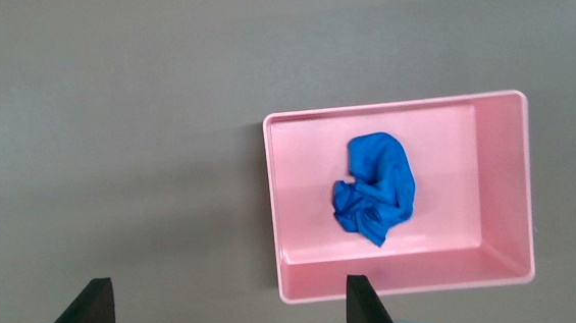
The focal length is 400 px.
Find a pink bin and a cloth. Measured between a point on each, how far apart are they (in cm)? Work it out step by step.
Pink bin: at (465, 237), depth: about 59.1 cm
Cloth: at (372, 204), depth: about 54.7 cm
Offset in the image plane: about 16.5 cm
Depth offset = 59.1 - 54.7 = 4.4 cm
Straight-line distance = sqrt(offset in the image plane^2 + depth offset^2) = sqrt(16.5^2 + 4.4^2) = 17.1 cm
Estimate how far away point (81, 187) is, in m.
0.59
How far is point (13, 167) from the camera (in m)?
0.59
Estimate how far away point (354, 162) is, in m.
0.57
